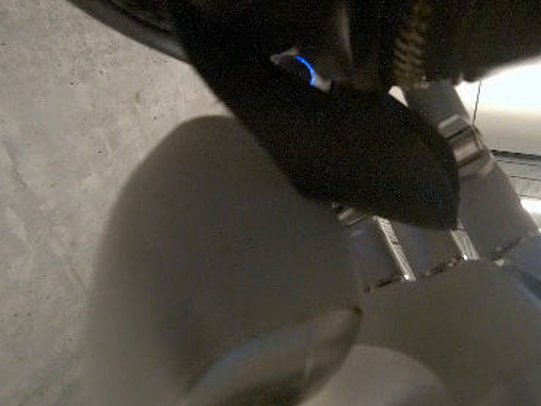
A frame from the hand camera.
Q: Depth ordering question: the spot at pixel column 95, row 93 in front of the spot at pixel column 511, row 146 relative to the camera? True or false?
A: True.
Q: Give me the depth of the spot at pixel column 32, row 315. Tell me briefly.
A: Depth: 92.6 cm.
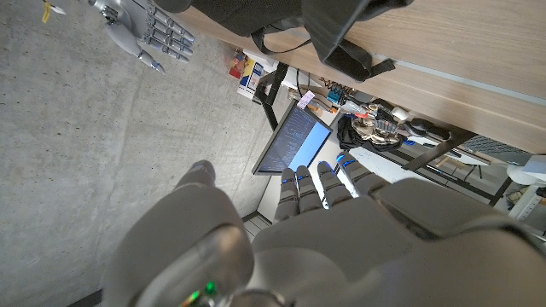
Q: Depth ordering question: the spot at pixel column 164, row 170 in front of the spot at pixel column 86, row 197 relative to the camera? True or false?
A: False.
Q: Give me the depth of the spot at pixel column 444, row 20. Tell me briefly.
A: Depth: 23.5 cm.
